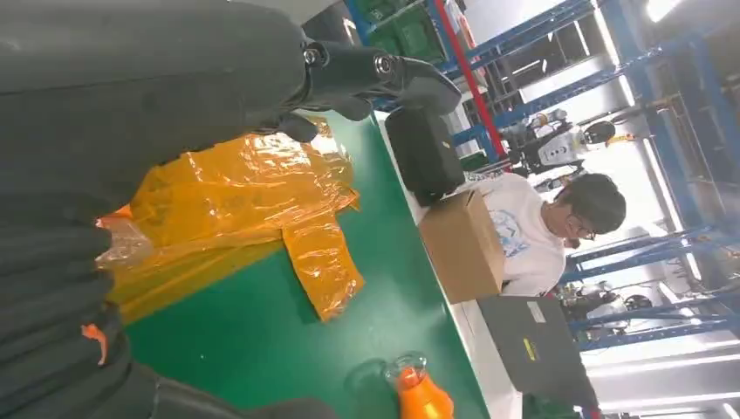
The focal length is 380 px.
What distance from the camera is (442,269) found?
860 millimetres

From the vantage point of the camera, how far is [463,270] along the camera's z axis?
844 millimetres

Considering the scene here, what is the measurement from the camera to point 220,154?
0.390 m

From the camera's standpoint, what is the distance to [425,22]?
2.522m
